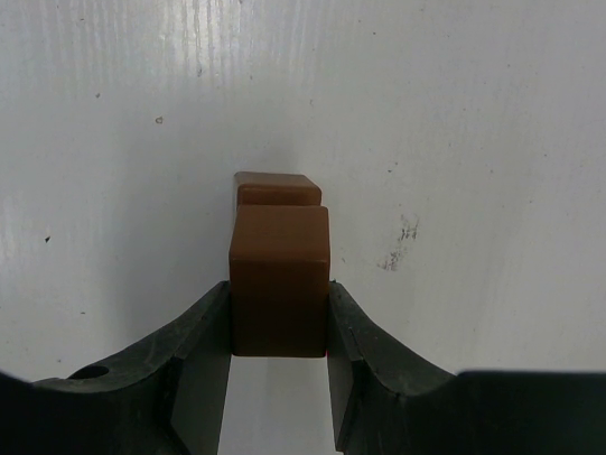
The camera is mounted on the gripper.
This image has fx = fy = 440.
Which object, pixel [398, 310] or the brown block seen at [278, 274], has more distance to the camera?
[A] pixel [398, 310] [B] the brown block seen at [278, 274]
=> A
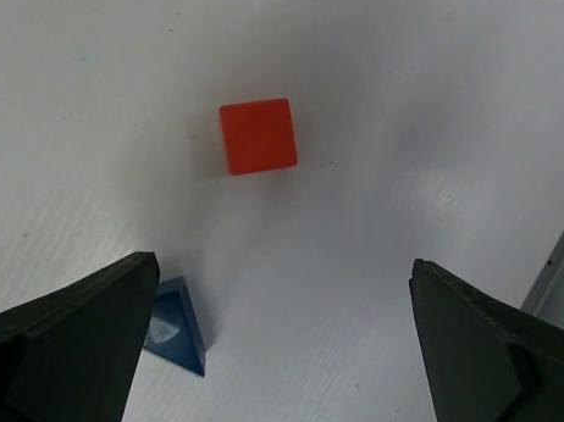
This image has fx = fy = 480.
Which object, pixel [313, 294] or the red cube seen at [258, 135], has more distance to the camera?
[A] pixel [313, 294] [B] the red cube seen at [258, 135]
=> A
